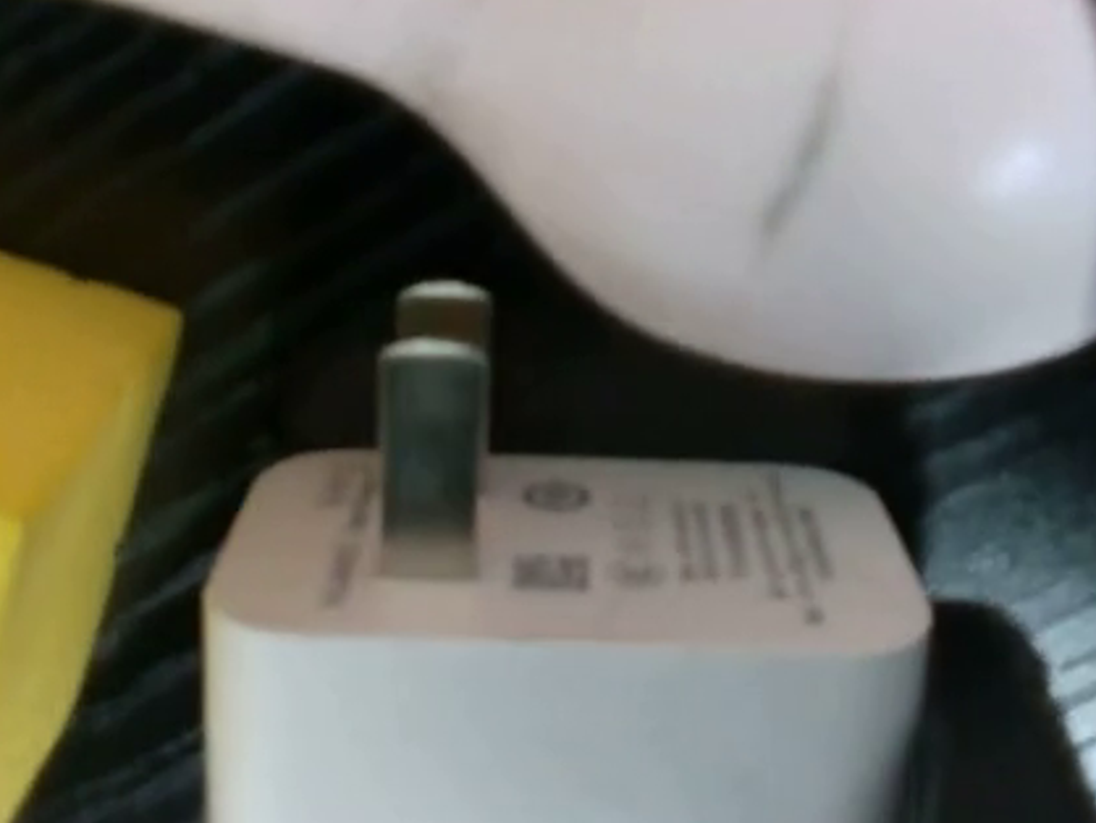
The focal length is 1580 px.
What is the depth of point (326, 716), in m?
0.095
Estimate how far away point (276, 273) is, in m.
0.120
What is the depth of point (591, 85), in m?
0.105
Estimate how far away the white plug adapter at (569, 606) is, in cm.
9.8
